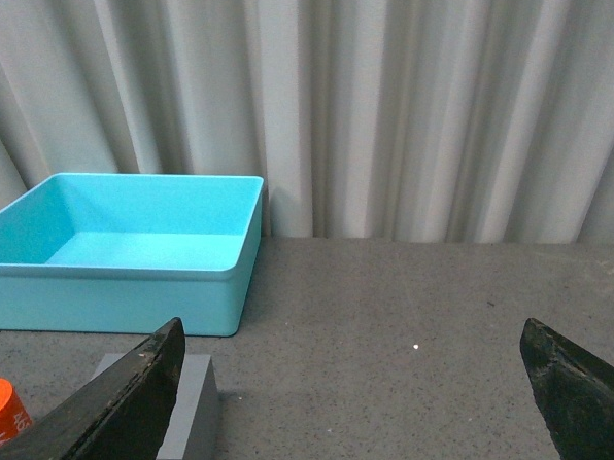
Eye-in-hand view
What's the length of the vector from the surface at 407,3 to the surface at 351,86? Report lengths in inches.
4.8 inches
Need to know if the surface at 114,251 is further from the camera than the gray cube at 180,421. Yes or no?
yes
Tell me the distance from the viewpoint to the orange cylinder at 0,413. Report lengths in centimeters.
29.1 centimeters
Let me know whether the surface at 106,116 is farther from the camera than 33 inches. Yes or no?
no
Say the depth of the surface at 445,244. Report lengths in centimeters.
64.7 centimeters
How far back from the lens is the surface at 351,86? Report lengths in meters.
0.564 meters
